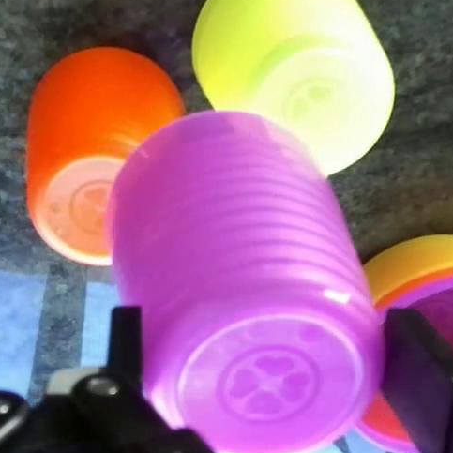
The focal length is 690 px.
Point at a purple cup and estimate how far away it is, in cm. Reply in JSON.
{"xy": [235, 260], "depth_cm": 15.2}
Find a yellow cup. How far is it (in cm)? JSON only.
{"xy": [290, 61], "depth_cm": 23.4}
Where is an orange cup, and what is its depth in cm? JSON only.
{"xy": [106, 100], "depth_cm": 27.3}
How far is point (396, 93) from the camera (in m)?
0.33
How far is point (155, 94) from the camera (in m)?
0.29
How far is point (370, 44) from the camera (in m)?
0.24
